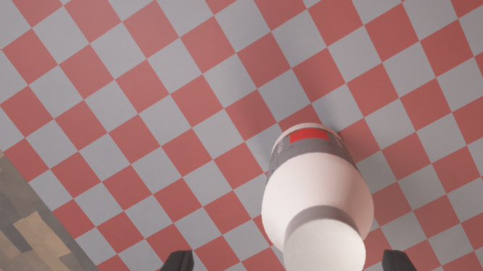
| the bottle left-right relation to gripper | Right |
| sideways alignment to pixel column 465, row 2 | 105 mm to the right |
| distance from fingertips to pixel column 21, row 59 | 223 mm |
